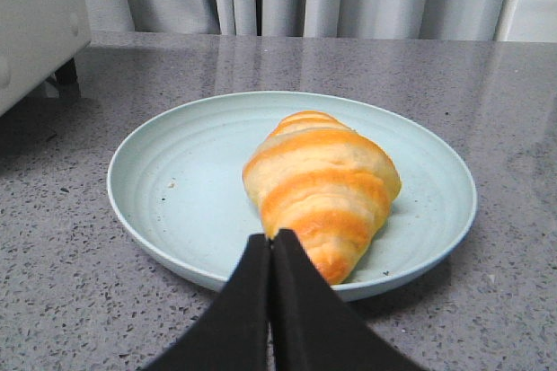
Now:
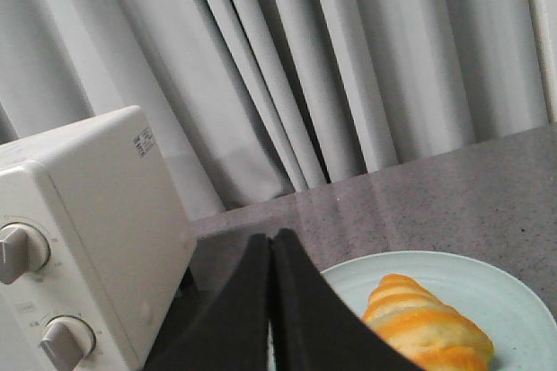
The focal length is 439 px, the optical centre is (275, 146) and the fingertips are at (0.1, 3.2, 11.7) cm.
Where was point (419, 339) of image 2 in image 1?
[331, 155]
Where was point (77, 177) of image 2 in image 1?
out of view
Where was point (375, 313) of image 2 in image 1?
[286, 129]
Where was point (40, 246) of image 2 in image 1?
out of view
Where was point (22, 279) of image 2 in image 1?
out of view
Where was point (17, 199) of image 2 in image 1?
out of view
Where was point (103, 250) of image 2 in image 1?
out of view
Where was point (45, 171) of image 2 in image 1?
out of view
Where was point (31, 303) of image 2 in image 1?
out of view
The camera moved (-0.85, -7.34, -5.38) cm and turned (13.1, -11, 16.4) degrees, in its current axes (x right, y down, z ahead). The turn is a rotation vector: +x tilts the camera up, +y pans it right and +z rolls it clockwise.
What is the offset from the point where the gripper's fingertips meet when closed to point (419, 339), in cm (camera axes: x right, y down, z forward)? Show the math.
In image 1: (331, 155)
Lens distortion: small
Corrected for the turn = (331, 155) rotated by (-13.1, 11, -16.4) degrees = (437, 229)
Shift in y = 229 - 339 = -110 px
Pixels from centre = 229 - 146 = 83 px
Depth = (focal length * move down - pixels from centre * move ahead) / shift = (439 * (-7.34) - 83 * (-5.38)) / (-110) = (-3222.26 - (-446.54)) / (-110) = -2775.72 / (-110) = 25.2 cm
Right of the camera = (x - centre x) * depth / focal length = (419 - 275) * 25.2 / 439 = 8.3 cm
Down from the camera = (y - centre y) * depth / focal length = (339 - 146) * 25.2 / 439 = 11.1 cm
From the fingertips = (right, down, depth) - fingertips = (8.3, 11.1, 25.2) - (0.1, 3.2, 11.7) = (8.2, 7.9, 13.5) cm
Between the fingers? no
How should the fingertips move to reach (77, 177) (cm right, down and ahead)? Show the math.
In image 1: out of view, so can't triangulate
Depth by eye ~ 32.2 cm
Right of the camera ~ -14.3 cm
Down from the camera ~ 2.3 cm
From the fingertips = (right, down, depth) - fingertips = (-14.3, 2.3, 32.2) - (0.1, 3.2, 11.7) = (-14.4, -0.9, 20.5) cm
Between the fingers? no
